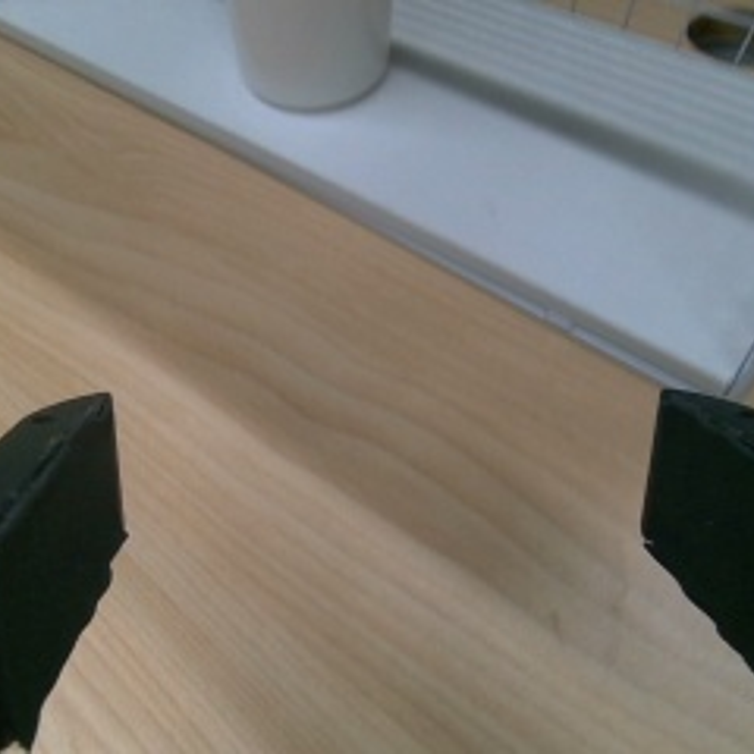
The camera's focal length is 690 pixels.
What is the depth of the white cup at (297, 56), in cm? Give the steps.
Physical size ~ 6.0 cm
Endpoints: (240, 56), (387, 56)
Size in the image = 387 - 240 = 147 px
Depth = focal length * physical size / size in the image = 690 * 6.0 / 147 = 28.2 cm
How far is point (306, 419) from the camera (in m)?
0.224
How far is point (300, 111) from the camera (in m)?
0.284
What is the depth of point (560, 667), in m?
0.179
